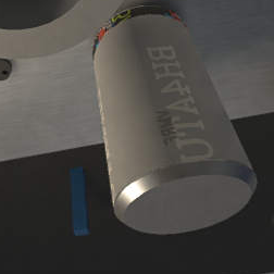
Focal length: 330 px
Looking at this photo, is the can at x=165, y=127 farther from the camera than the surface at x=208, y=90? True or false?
False.
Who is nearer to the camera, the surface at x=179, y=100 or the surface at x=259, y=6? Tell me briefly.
Looks like the surface at x=179, y=100.
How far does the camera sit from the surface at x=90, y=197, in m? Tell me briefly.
It's about 2.082 m away.
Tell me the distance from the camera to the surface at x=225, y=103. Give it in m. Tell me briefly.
I'd say 0.295 m.
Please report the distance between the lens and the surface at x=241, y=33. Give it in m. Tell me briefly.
Somewhere near 0.237 m.
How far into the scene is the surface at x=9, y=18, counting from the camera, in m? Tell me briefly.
The surface at x=9, y=18 sits about 0.153 m away.
